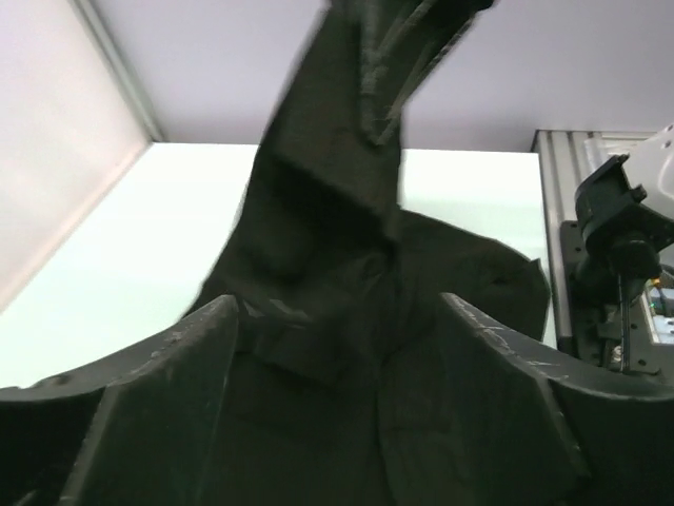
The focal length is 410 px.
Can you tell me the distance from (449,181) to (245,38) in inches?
15.50

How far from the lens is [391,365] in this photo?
0.41 meters

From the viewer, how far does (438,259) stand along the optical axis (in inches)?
19.62

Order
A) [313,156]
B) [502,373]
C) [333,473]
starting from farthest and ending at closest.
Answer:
[333,473] → [313,156] → [502,373]

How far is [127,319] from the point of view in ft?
1.70

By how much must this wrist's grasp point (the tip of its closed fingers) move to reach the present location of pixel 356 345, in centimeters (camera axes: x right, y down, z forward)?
(1.8, 8.4, 28.7)

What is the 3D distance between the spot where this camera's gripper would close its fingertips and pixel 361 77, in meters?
0.10

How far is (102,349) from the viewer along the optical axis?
19.40 inches

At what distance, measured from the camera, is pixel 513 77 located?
609mm

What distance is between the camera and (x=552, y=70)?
1.927ft

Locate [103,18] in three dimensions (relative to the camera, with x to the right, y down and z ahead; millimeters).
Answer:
(-397, -383, 682)

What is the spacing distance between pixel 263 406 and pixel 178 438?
1.103 feet

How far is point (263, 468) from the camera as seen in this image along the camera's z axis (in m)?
0.37

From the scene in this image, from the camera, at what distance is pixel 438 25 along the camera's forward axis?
0.19 m

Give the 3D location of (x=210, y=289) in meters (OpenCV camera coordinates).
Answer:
(-0.168, 0.051, 0.525)

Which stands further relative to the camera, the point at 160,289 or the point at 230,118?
the point at 230,118

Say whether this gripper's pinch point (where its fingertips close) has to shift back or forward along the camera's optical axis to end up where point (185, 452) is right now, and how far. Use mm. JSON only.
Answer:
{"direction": "back", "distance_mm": 52}

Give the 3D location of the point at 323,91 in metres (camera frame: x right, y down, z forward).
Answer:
(-0.008, -0.070, 0.183)

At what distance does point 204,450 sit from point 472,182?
566mm

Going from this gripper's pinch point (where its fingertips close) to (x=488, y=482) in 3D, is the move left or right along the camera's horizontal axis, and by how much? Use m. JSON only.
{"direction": "right", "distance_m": 0.037}

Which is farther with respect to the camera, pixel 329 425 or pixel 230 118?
pixel 230 118

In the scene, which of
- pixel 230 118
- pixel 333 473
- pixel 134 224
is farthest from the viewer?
pixel 230 118

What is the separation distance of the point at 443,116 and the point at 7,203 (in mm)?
672

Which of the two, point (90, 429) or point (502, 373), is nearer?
point (90, 429)

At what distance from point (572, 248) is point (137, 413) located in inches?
20.44

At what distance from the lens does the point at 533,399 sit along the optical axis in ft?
0.24

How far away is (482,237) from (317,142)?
38.4 centimetres
